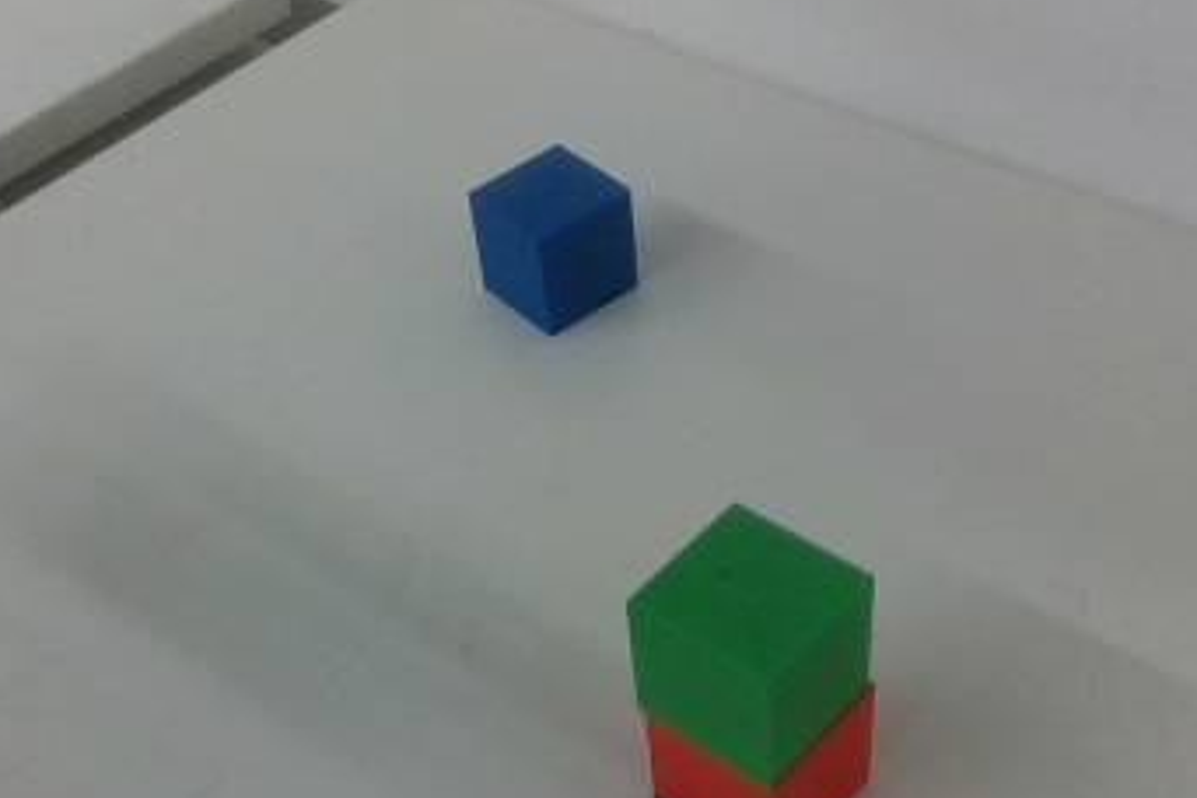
Relative to the blue cube located at (551, 232), is the green cube located at (750, 628) closer to or farther from the camera?
A) closer
B) farther
Answer:
A
In the picture, is the red cube located at (771, 785) further left or further right than the blue cube located at (551, 232)?
A) left
B) right
Answer:
B
In terms of the image's left and right, which way does the green cube located at (750, 628) go to reach the blue cube located at (551, 232)?
A) right
B) left
Answer:
B
Is the blue cube located at (551, 232) narrow enough to grasp if the fingers open to 10cm?
A) No
B) Yes
Answer:
B
